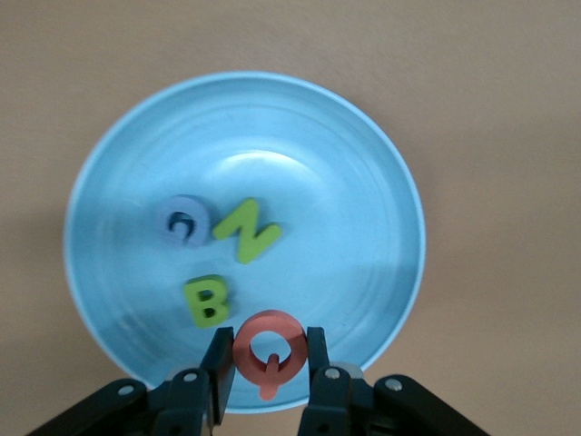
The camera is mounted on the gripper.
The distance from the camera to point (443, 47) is 20.4 cm.
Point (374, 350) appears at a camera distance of 21.5 cm.
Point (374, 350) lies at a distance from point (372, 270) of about 4.9 cm.
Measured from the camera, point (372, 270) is 22.0 cm away.
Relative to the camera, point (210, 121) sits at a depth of 19.3 cm.
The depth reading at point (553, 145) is 22.3 cm.
